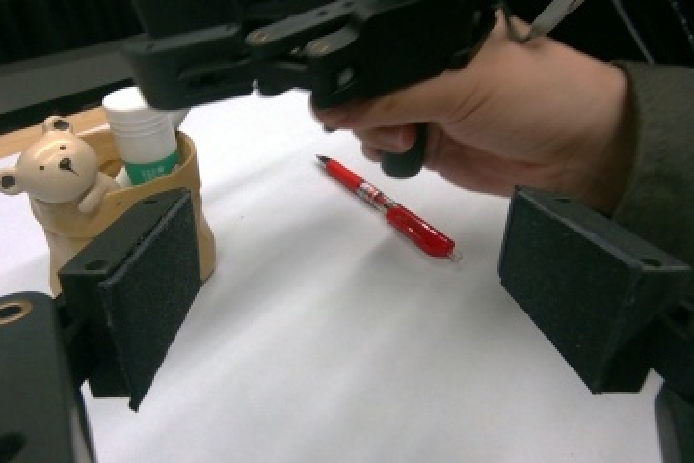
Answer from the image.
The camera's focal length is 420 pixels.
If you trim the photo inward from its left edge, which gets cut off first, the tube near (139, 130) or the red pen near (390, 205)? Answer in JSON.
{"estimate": "the tube"}
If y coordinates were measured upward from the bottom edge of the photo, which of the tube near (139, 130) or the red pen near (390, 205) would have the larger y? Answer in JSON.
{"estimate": "the tube"}
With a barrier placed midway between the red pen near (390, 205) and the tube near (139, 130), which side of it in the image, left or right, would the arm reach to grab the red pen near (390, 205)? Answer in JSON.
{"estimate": "right"}
